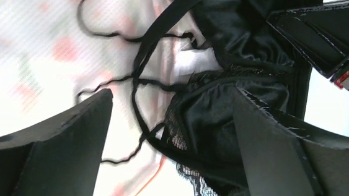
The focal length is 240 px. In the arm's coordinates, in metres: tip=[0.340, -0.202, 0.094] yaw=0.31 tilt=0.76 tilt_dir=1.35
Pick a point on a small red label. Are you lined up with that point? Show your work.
Small red label: pixel (345, 78)
Spot straight below the gripper: (133, 68)
Gap right in the image ≈ 0.148 m
Gap up in the image ≈ -0.004 m
Image right, in the arm's axes = (cos(yaw), sin(yaw)) = (cos(0.31), sin(0.31)) = (0.952, 0.305)
Image up, in the arm's axes = (-sin(yaw), cos(yaw)) = (-0.305, 0.952)
Move = gap right × image right + gap up × image up = 0.148 × (0.952, 0.305) + (-0.004) × (-0.305, 0.952) = (0.142, 0.041) m
New position = tip + move = (0.340, -0.202) + (0.142, 0.041) = (0.482, -0.161) m
Distance to move = √(0.142² + 0.041²) = 0.148 m
Lined up (within 0.02 m)? 0.148 ≥ 0.02, so no
